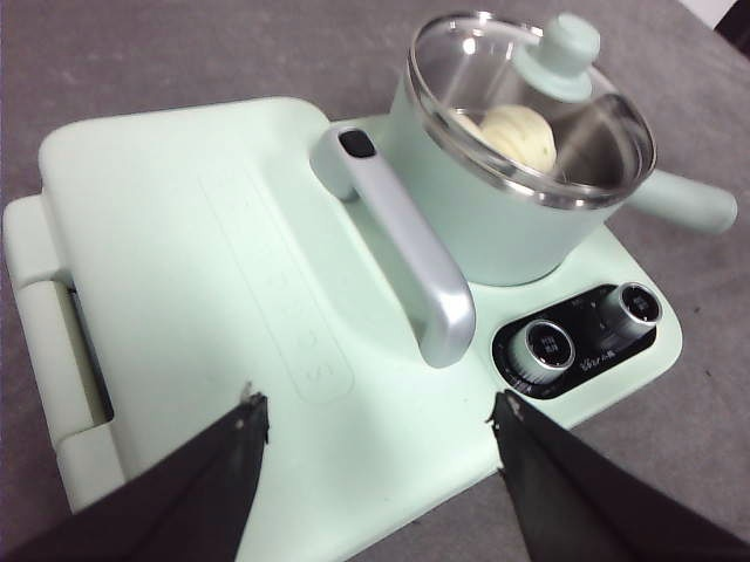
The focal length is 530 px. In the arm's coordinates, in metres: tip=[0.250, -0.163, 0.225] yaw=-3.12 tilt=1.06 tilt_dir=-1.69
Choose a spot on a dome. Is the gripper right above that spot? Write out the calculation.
Dome: pixel (478, 73)
Where the gripper would land: (317, 537)
Error right in the picture ≈ 0.082 m
Error up in the picture ≈ 0.287 m
Picture right, in the arm's axes = (cos(yaw), sin(yaw)) = (cos(-3.12), sin(-3.12)) = (-1.000, -0.022)
Picture up, in the arm's axes = (-sin(yaw), cos(yaw)) = (0.022, -1.000)
Move = error right * picture right + error up * picture up = 0.082 * (-1.000, -0.022) + 0.287 * (0.022, -1.000) = (-0.076, -0.289) m
Target = tip + move = (0.250, -0.163) + (-0.076, -0.289) = (0.174, -0.452) m
Distance to move = sqrt((-0.076)^2 + (-0.289)^2) = 0.299 m
Lined up (within 0.02 m)? 0.299 >= 0.02, so no
